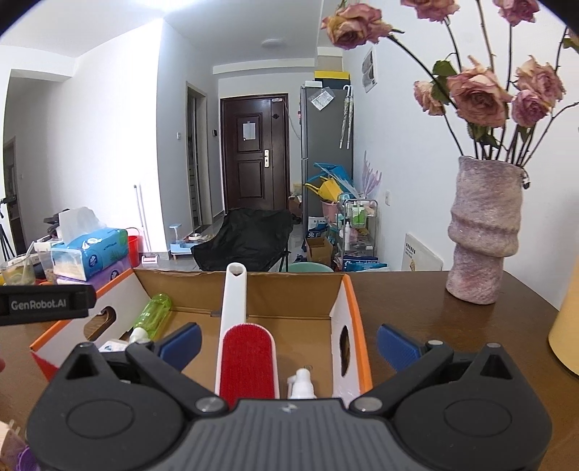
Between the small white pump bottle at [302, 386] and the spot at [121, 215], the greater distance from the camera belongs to the spot at [121, 215].
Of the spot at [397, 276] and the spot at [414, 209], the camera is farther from the spot at [414, 209].
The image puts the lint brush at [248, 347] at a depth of 24 cm.
